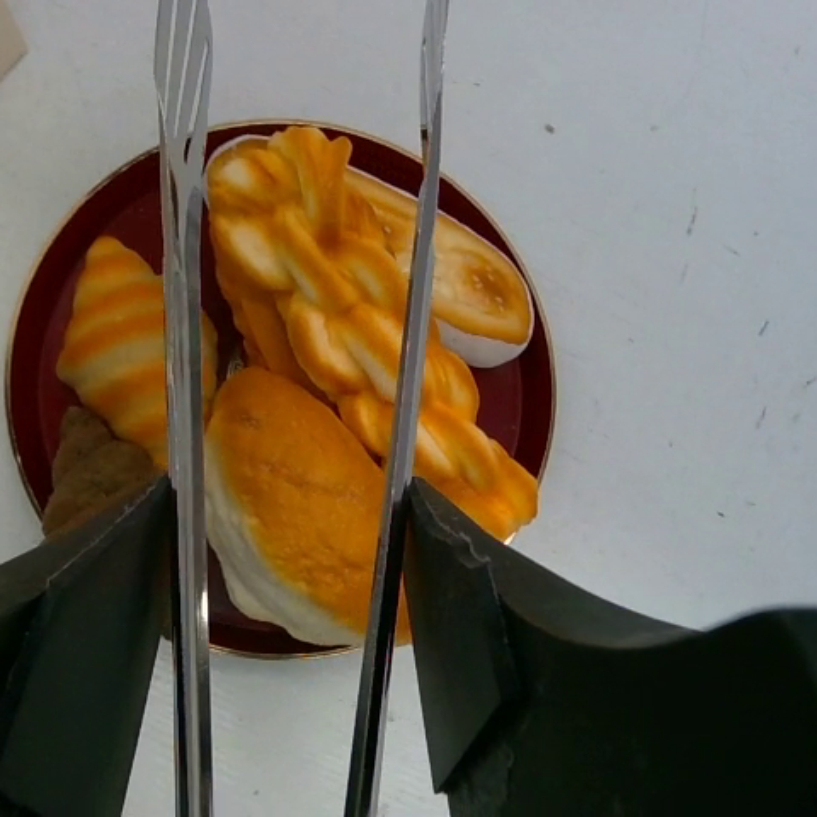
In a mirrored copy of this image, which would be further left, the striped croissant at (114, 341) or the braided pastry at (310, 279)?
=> The braided pastry
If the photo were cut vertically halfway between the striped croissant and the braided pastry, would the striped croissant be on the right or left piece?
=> Left
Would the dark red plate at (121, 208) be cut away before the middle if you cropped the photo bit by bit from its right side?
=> No
